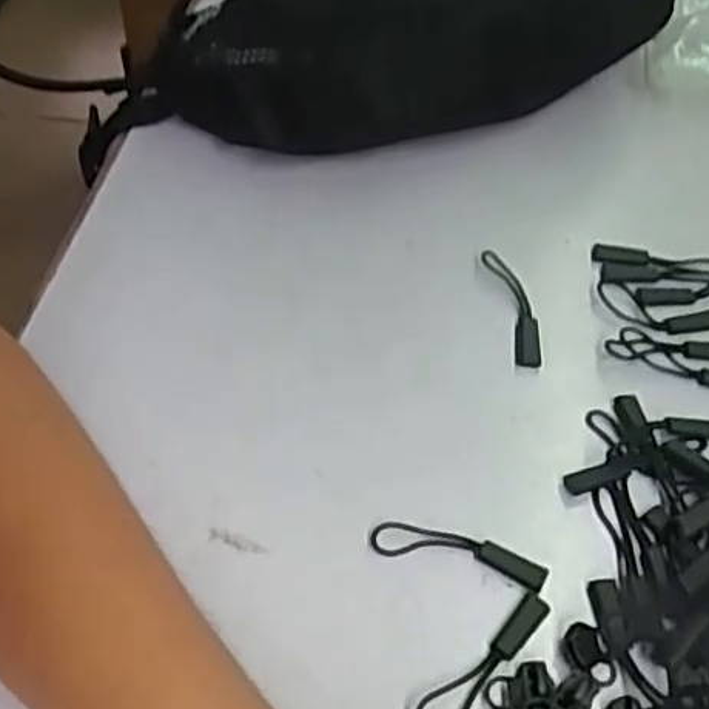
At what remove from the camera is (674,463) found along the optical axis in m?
0.346

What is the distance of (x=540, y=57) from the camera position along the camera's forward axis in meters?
0.434

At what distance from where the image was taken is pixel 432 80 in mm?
419

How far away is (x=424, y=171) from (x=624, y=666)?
0.235m

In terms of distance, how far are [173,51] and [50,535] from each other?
10.60 inches

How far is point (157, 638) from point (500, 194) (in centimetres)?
27.5

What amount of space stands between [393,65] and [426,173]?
52mm

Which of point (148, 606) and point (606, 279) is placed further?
point (606, 279)

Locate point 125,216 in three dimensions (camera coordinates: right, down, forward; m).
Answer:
(-0.106, -0.064, 0.413)

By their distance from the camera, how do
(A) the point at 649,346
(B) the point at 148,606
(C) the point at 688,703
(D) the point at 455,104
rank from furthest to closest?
1. (D) the point at 455,104
2. (A) the point at 649,346
3. (C) the point at 688,703
4. (B) the point at 148,606

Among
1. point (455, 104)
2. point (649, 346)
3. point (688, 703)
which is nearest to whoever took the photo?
point (688, 703)

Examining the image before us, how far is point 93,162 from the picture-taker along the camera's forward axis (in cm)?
45.3

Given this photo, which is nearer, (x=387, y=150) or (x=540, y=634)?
(x=540, y=634)

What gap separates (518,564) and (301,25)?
0.263 meters

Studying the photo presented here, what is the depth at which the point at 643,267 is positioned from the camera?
1.338 feet

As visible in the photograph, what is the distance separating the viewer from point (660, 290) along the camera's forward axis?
15.74 inches

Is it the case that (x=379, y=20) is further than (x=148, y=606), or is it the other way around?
(x=379, y=20)

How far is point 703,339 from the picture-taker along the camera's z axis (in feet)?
1.266

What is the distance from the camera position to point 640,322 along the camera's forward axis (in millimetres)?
392

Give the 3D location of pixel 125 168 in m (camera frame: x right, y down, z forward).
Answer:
(-0.110, -0.089, 0.426)

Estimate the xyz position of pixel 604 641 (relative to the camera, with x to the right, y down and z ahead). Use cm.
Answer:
(8.0, 9.2, 29.5)

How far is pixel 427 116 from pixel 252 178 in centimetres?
8.9

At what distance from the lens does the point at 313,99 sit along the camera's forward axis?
0.416 meters
